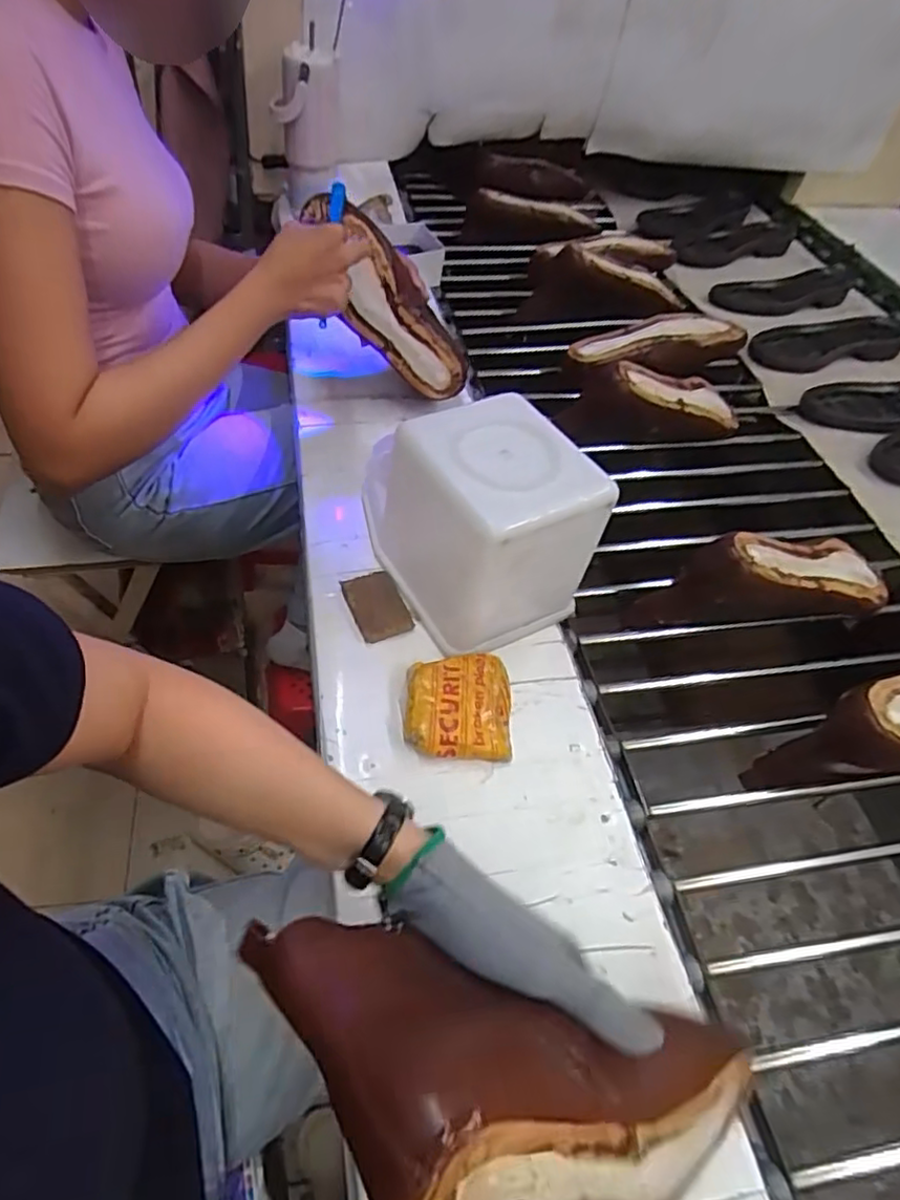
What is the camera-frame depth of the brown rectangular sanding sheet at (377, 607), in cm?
61.9
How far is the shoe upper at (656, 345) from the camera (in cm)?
95.5
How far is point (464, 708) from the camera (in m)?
0.542
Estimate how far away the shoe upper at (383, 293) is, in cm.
75.4
